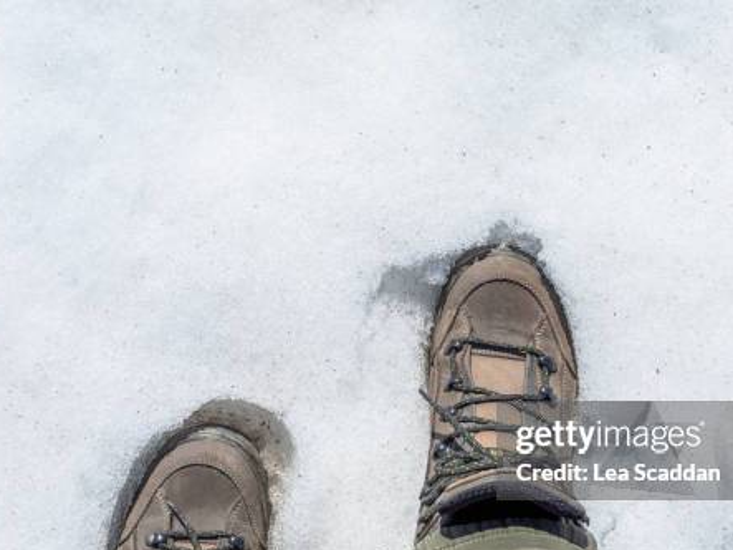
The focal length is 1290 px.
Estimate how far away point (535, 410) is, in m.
0.926
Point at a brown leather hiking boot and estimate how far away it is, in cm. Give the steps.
Position in the image: (497, 395)
Opposite edges: (493, 517), (503, 246)
Apparent size = √((503 − 493)² + (517 − 246)²) = 271 px
Real size ≈ 19.6 cm
Distance = focal length × real size ÷ apparent size = 1290 × 19.6 ÷ 271 = 93.3 cm
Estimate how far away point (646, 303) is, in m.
0.942
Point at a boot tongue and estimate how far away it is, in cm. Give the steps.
Position in the image: (498, 383)
Opposite edges: (497, 352), (500, 448)
Apparent size = √((500 − 497)² + (448 − 352)²) = 96 px
Real size ≈ 6.9 cm
Distance = focal length × real size ÷ apparent size = 1290 × 6.9 ÷ 96 = 92.7 cm
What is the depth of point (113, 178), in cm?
95.3
